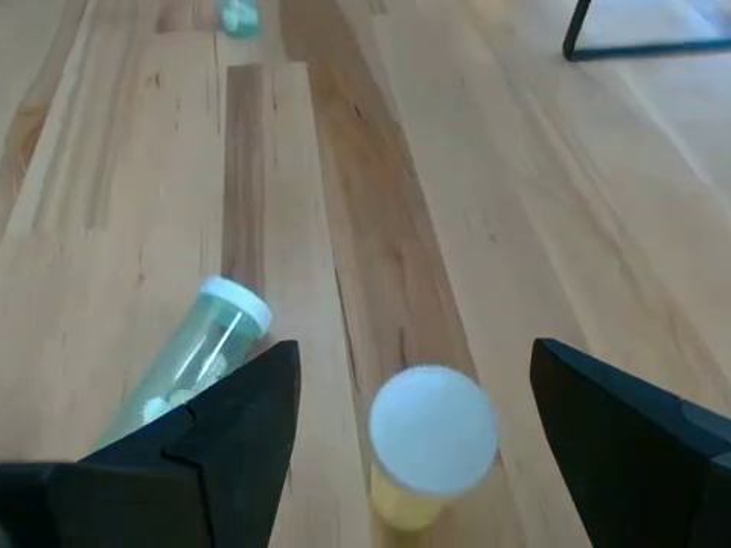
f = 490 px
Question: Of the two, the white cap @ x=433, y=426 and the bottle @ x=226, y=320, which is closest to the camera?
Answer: white cap

